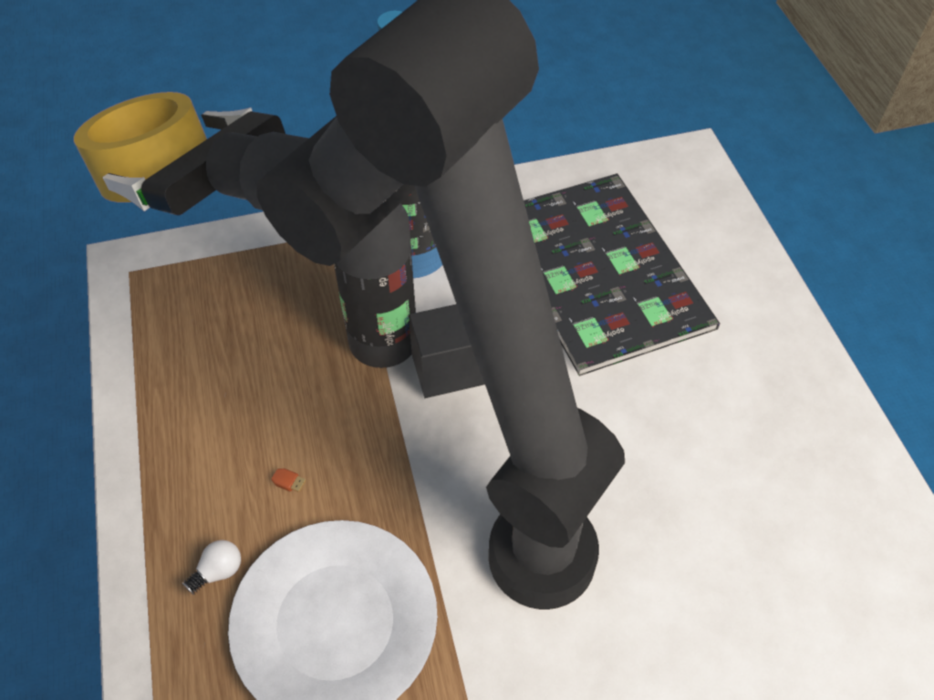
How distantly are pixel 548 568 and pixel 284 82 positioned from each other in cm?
218.4

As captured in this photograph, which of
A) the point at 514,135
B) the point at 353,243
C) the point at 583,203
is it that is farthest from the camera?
the point at 514,135

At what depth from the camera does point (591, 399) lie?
964mm

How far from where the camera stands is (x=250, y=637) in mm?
808

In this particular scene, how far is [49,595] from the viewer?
179.5cm

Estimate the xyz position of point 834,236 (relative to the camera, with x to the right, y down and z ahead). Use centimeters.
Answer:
(92.8, -28.7, 232.8)

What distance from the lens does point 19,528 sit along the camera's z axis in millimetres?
1875

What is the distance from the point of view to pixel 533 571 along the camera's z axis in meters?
0.816

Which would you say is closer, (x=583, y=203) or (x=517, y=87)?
(x=517, y=87)

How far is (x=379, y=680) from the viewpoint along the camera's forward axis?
0.789 metres

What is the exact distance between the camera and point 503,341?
0.582m

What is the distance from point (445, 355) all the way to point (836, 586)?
0.424 meters

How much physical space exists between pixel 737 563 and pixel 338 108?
23.29 inches

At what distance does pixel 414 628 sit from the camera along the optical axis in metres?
0.813

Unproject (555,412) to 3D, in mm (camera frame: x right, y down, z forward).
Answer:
(61, 43, 636)

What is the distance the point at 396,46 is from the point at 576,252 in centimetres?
63.8

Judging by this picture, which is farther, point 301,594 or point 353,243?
point 301,594
